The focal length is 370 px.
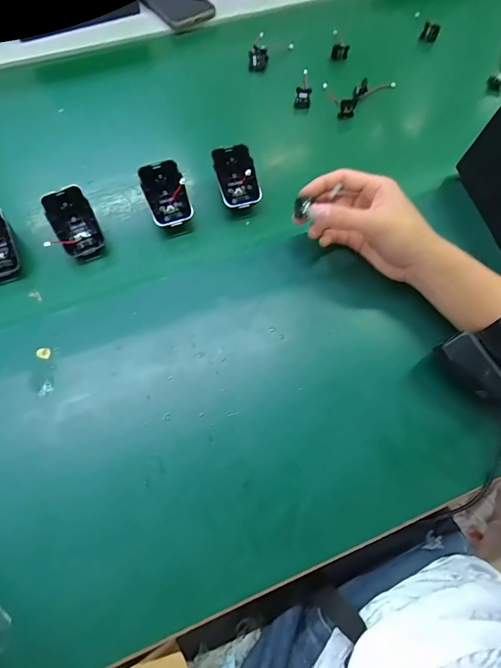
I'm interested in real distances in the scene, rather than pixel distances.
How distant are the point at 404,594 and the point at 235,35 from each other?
0.732 m

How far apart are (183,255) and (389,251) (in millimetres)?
217

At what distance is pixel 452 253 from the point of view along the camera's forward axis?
329 mm

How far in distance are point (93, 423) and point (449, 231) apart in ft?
1.555

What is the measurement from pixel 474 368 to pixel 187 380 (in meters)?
0.258

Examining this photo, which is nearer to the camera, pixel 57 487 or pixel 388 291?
pixel 57 487

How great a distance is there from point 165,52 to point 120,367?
510 mm

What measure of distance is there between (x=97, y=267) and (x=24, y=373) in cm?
13.0

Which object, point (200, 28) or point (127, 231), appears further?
point (200, 28)

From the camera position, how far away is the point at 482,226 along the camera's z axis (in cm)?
42.9

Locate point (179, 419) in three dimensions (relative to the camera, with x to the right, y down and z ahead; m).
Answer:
(-0.065, 0.078, 0.338)

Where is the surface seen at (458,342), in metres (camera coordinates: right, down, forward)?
(0.186, 0.008, 0.329)

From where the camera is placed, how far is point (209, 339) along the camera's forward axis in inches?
14.34

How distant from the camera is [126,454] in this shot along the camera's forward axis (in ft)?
1.074

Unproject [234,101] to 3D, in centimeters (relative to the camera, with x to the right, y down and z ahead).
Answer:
(-2.3, -34.8, 55.0)

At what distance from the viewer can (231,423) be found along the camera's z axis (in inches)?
13.38

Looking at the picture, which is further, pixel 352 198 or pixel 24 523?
pixel 352 198

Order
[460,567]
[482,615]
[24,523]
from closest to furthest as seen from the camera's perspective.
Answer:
[24,523], [482,615], [460,567]

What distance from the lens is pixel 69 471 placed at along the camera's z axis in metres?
0.324

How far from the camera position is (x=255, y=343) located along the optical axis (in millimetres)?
364

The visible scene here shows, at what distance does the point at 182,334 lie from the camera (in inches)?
14.40

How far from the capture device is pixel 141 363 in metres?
0.353

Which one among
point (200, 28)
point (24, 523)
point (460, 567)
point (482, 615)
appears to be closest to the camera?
point (24, 523)
